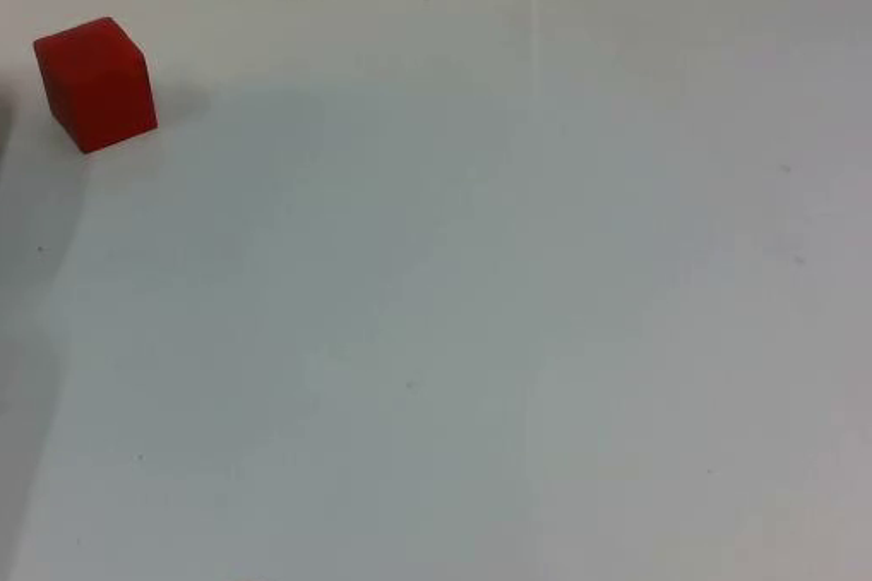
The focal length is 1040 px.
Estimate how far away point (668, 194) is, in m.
0.579
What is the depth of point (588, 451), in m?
0.467
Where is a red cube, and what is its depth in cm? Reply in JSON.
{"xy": [95, 84], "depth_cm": 58.0}
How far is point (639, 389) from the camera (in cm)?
48.8
